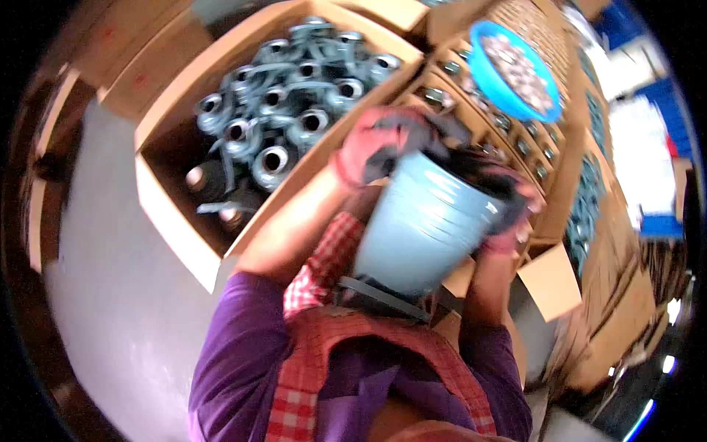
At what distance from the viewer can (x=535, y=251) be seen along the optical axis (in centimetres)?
62.6

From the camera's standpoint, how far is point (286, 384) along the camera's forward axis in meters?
0.145

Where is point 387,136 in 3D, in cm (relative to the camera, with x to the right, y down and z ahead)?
(3.4, -7.7, 19.3)

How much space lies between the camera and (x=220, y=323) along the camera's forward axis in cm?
18.8

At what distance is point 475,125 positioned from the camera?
1.798 ft

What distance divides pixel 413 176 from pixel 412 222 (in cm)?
4.5

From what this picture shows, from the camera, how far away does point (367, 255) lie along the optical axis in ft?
0.957

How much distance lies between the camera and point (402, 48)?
0.489m

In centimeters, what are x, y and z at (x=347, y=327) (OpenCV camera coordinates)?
(-0.2, 11.0, 22.5)

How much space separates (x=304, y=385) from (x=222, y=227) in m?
0.420

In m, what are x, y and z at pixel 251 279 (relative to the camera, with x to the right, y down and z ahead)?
(-0.114, 0.066, 0.243)

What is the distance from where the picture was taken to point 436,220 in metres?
0.205

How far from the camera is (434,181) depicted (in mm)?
192

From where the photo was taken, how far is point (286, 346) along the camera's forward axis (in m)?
0.195
